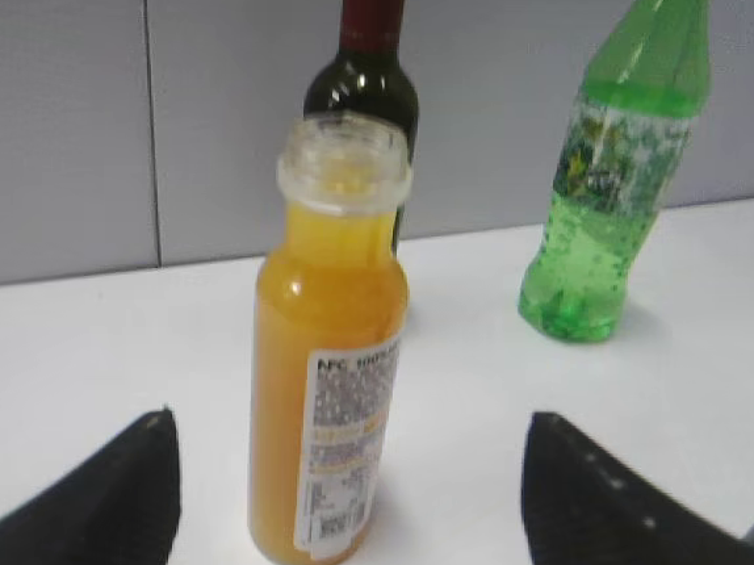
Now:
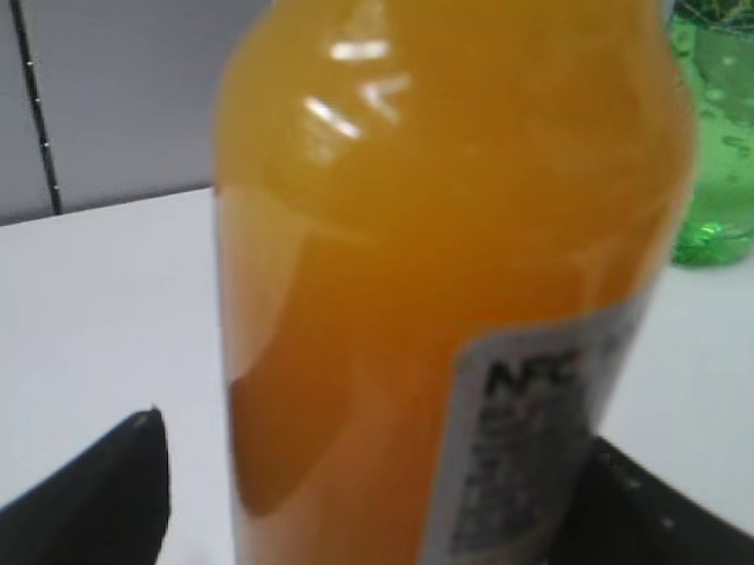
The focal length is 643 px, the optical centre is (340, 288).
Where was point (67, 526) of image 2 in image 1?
on the gripper
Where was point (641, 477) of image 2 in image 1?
on the gripper
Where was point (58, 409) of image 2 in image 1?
[154, 389]
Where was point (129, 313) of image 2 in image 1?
[198, 338]
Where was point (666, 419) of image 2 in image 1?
[509, 436]
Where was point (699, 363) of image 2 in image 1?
[545, 407]
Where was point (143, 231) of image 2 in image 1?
[211, 285]
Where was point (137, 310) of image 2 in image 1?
[203, 336]
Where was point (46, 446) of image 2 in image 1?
[147, 408]
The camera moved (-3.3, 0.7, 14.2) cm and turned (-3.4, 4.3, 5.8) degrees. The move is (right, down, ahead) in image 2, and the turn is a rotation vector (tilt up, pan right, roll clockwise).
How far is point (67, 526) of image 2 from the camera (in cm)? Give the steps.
Same point in image 1: it moves with the camera, so can't triangulate
Depth by eye ≈ 8.1 cm
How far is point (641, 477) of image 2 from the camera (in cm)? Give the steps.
Same point in image 1: it moves with the camera, so can't triangulate
Depth by eye ≈ 9.4 cm
